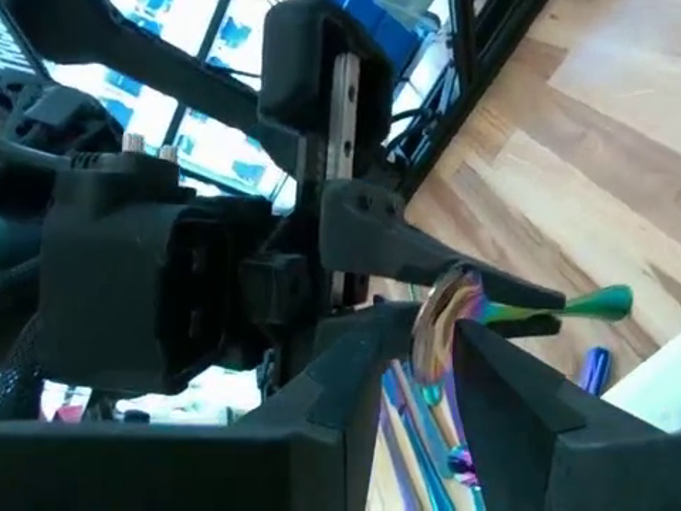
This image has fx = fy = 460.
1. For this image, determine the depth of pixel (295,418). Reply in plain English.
Looking through the camera, pixel (295,418) is about 0.061 m away.
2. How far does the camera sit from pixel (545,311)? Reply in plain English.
Seen from the camera, pixel (545,311) lies at a depth of 0.147 m.
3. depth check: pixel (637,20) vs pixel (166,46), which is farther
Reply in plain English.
Measured from the camera, the farther of pixel (637,20) and pixel (166,46) is pixel (166,46).
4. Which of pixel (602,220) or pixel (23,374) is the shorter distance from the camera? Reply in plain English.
Looking at pixel (602,220) and pixel (23,374), what sits nearer the lens is pixel (23,374).
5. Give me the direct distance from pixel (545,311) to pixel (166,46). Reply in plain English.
A string stretched from pixel (545,311) to pixel (166,46) would measure 0.409 m.
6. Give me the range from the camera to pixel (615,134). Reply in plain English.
The distance between the camera and pixel (615,134) comes out to 0.335 m.
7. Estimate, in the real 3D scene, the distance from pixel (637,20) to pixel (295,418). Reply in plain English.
In the real scene, pixel (637,20) and pixel (295,418) are separated by 0.435 m, point to point.
